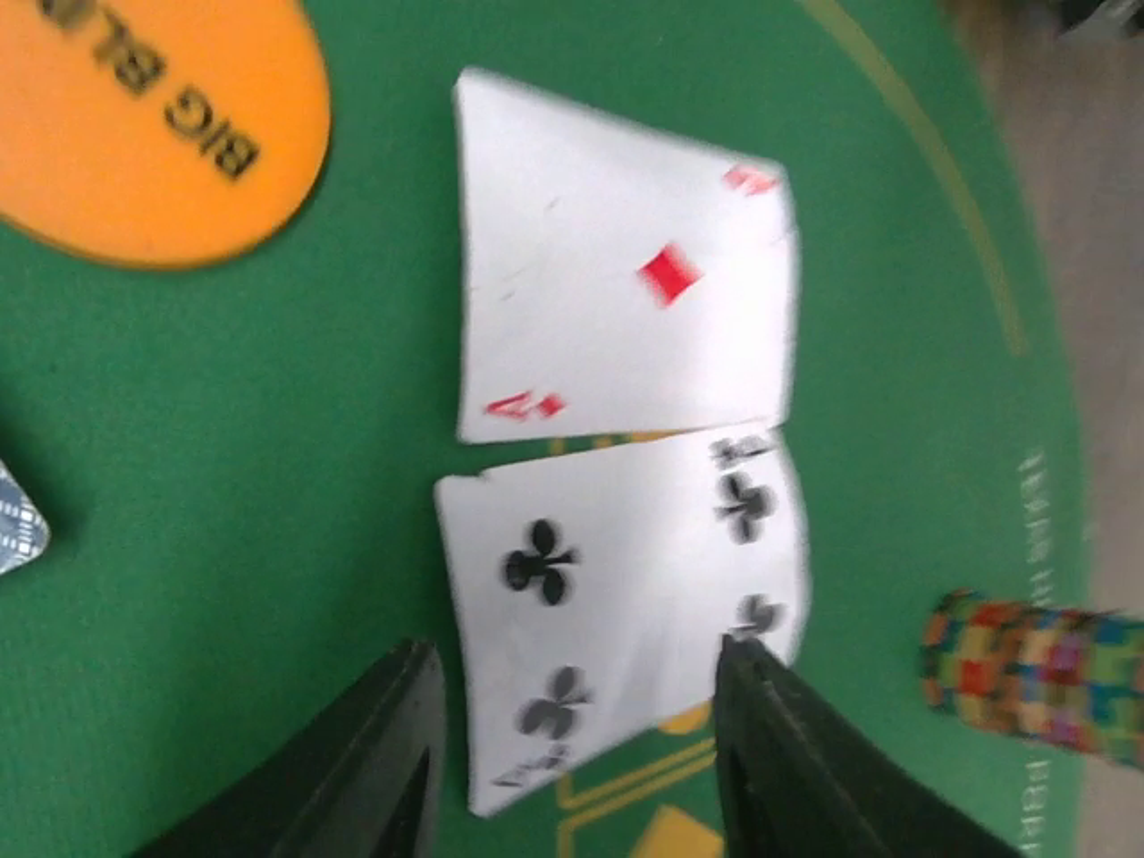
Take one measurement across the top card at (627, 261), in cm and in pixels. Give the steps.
True size ~ 6.1 cm
Edge pixels: (626, 122), (630, 431)
Apparent size = sqrt((630 - 626)**2 + (431 - 122)**2) = 309 px
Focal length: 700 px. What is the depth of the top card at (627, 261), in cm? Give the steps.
Depth = focal length * true size / apparent size = 700 * 6.1 / 309 = 13.8 cm
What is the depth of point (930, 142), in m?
0.208
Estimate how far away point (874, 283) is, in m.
0.191
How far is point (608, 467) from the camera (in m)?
0.133
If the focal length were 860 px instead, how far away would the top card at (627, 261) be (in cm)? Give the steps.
Depth = focal length * true size / apparent size = 860 * 6.1 / 309 = 17.0 cm
